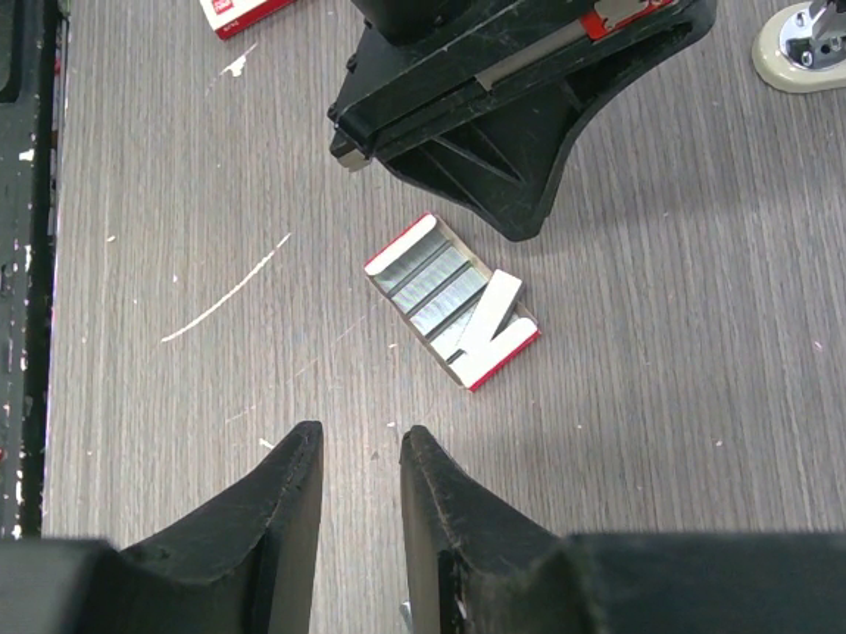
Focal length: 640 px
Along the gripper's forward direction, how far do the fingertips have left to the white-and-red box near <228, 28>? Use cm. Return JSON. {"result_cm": 25.0}
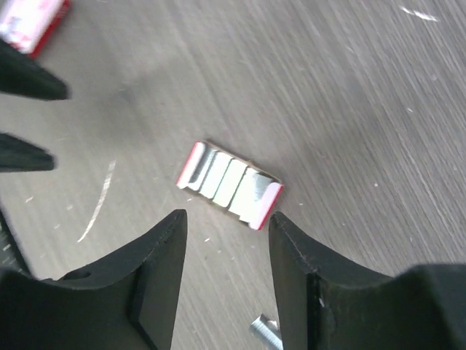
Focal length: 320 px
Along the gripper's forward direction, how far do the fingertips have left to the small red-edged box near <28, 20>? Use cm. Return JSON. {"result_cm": 18.0}
